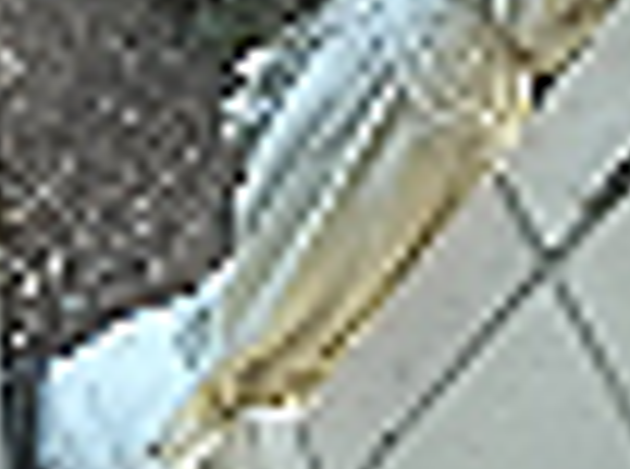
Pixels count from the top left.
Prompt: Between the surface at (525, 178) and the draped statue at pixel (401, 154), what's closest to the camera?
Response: the surface at (525, 178)

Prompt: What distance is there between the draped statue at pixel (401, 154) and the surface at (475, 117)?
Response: 0.074 meters

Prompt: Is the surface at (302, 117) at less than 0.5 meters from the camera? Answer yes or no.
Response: no

